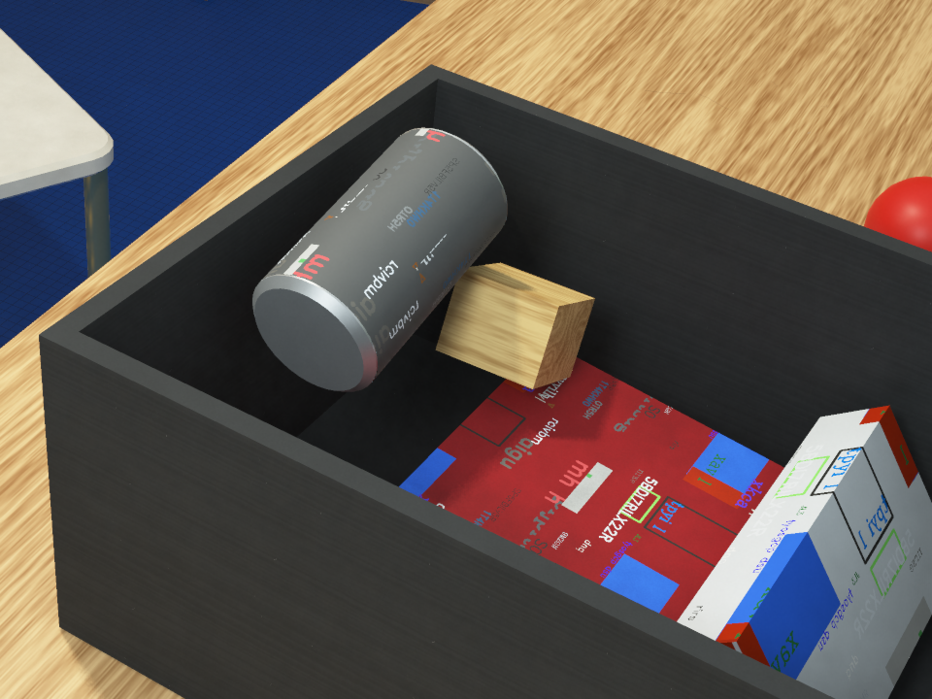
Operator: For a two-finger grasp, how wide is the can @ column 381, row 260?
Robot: 0.064 m
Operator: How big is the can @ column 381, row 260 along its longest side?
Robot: 0.133 m
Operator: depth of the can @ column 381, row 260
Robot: 0.727 m
